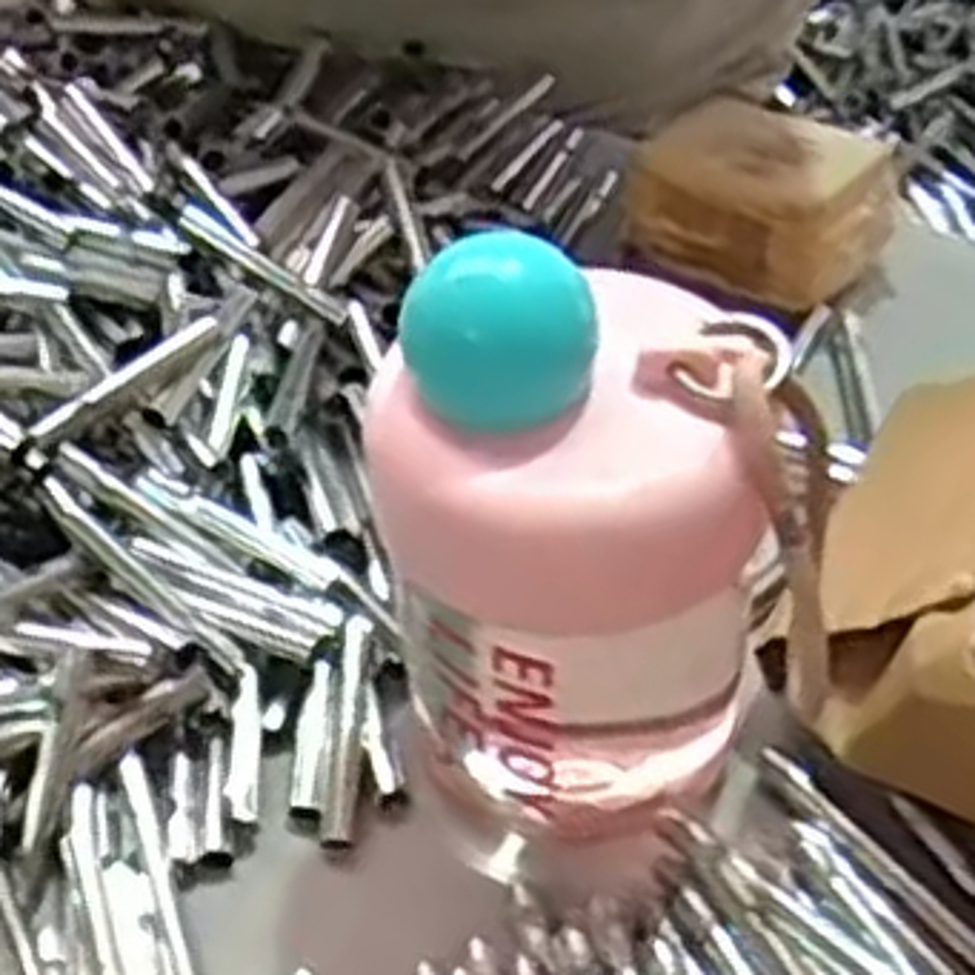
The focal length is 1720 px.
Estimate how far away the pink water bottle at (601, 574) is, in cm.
41.3
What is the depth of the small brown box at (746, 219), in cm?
59.5
